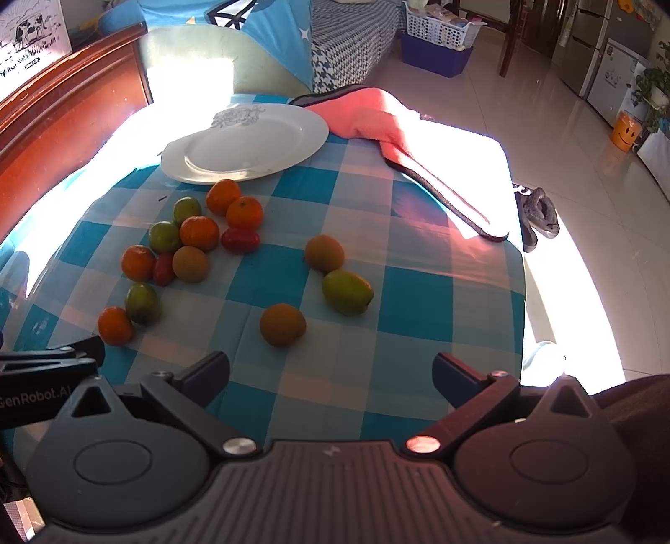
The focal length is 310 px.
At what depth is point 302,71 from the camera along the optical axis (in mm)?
409

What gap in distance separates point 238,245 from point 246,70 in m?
0.36

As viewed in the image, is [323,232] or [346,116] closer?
[323,232]

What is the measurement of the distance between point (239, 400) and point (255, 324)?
0.180 feet

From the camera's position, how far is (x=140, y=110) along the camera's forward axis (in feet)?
1.43

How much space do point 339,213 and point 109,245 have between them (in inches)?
9.15

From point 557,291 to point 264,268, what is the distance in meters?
0.73

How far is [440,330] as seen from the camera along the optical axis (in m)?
0.22

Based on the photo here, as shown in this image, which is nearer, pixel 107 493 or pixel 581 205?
pixel 107 493

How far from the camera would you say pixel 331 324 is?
0.711ft

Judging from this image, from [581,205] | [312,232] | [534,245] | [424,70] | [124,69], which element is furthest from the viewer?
[424,70]

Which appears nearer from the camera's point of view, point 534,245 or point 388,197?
point 388,197

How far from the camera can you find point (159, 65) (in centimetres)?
40.2

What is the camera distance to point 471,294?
233 mm

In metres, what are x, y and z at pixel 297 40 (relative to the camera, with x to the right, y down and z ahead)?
(-0.048, -0.360, 0.361)

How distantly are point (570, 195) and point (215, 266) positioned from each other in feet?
4.13

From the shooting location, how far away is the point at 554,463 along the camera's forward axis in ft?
0.14

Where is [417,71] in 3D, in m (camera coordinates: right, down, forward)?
(0.483, -1.169, 1.398)

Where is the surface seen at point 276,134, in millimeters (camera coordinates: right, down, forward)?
(-67, -184, 354)

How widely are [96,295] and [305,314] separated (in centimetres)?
19.3

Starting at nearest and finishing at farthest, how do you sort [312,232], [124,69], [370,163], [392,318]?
[392,318], [312,232], [370,163], [124,69]

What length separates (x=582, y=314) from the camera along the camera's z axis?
23.41 inches

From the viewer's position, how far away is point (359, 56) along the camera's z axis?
2.399ft
